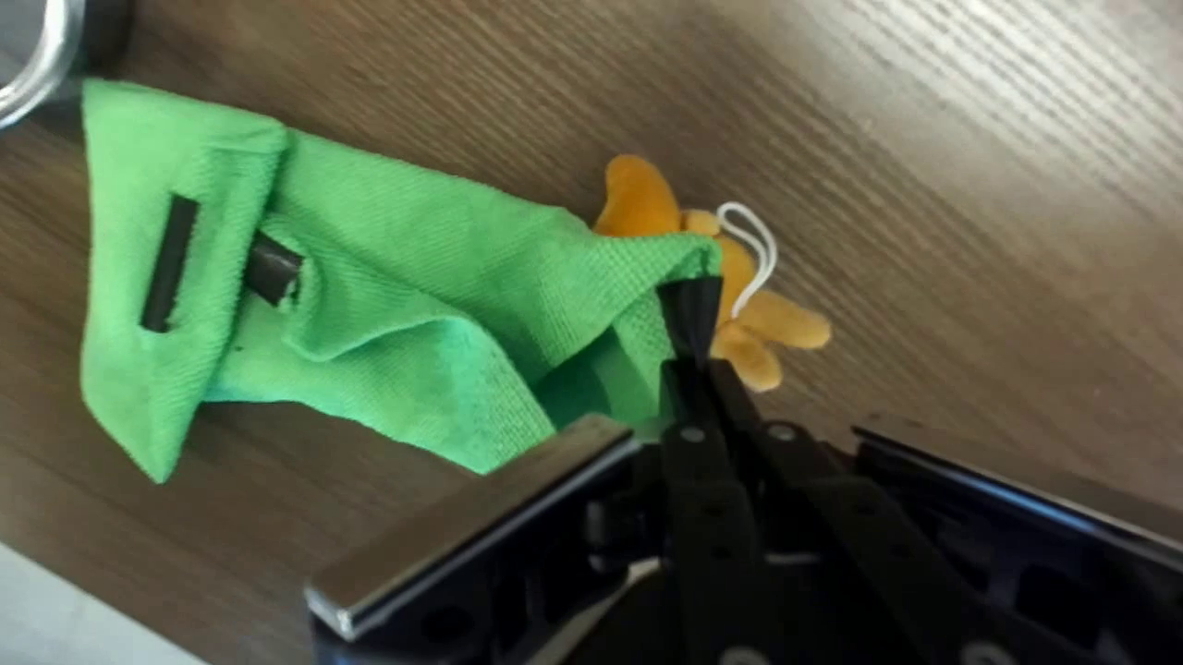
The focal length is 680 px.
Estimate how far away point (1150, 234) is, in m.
0.236
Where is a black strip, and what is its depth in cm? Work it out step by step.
Pixel: (182, 215)
Opposite edges: (152, 331), (188, 199)
Size in the image = sqrt((188 - 152)**2 + (331 - 199)**2) = 137 px
Actual size ~ 4.7 cm
Depth = focal length * actual size / size in the image = 680 * 4.7 / 137 = 23.3 cm
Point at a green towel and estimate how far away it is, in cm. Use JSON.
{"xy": [519, 343], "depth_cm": 22.5}
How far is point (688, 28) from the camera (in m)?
0.228
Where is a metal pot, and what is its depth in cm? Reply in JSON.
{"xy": [76, 44], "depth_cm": 22.1}
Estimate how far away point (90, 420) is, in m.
0.295
